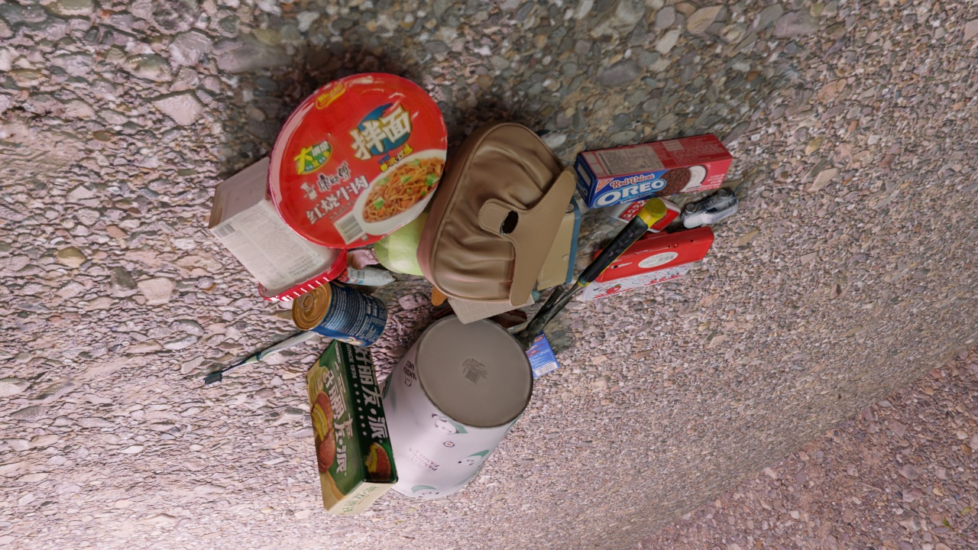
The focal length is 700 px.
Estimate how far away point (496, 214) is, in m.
0.736
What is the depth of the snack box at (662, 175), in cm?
93.6
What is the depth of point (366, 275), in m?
0.933
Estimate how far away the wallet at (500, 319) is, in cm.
110.6
